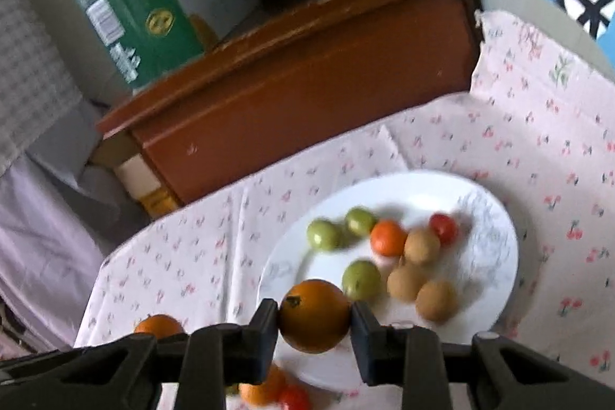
Measured side to side, is the orange @ column 312, row 322 larger than 15 mm? Format: JSON
=> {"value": true}
How far is the red tomato @ column 442, row 224 from me, looking through this camera? In mm, please. Format: JSON
=> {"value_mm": 278}
Along the viewing direction, how far away is the orange @ column 312, row 322? In mm, please. Format: JSON
=> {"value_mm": 134}
